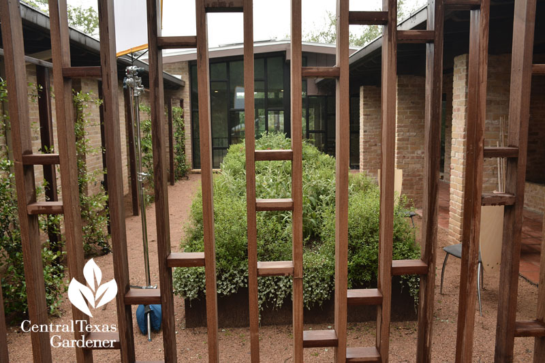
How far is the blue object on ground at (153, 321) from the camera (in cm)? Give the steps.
Endpoints: (143, 304), (143, 335)
Physical span ≈ 26.1 cm
Span in pixels = 335 - 304 = 31 px
Focal length ≈ 400 px
Distance from the camera = focal length * physical span / span in pixels = 400 * 26.1 / 31 = 336.8 cm
